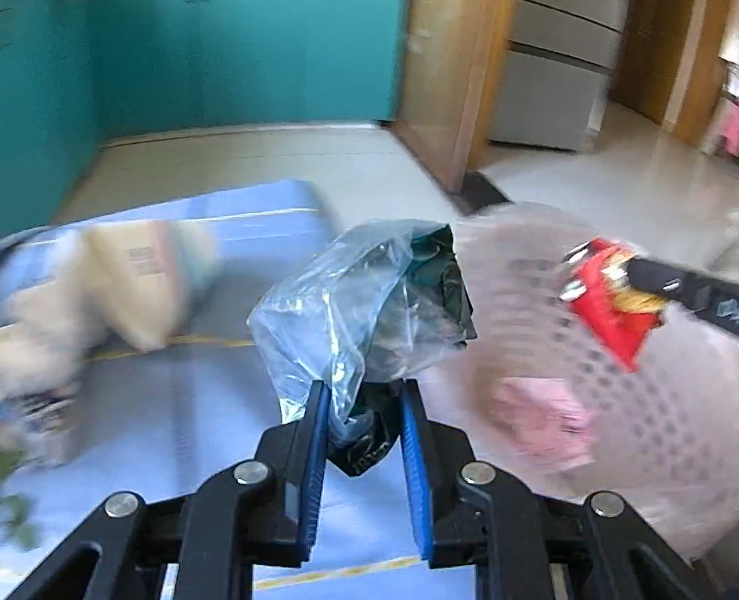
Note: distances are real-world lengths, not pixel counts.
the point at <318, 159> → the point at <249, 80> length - 0.47 m
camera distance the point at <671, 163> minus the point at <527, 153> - 0.53 m
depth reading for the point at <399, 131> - 1.77 m
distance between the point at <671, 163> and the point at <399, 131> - 2.19 m
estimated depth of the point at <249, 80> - 1.51 m
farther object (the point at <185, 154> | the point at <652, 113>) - the point at <652, 113>
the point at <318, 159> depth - 1.52 m
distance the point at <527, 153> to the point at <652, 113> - 3.01 m
